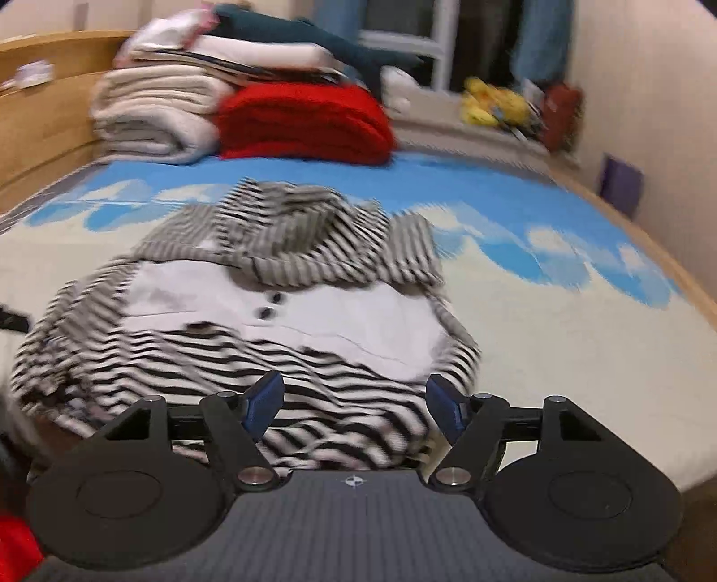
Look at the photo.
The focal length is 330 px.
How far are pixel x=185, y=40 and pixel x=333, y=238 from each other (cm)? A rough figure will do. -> 106
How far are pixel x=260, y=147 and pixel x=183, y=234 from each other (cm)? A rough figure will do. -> 61
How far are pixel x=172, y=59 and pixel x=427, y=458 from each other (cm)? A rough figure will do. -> 133
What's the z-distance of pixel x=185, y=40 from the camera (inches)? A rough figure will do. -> 32
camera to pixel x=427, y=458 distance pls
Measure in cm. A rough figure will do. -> 26
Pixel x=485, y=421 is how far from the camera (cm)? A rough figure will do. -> 8
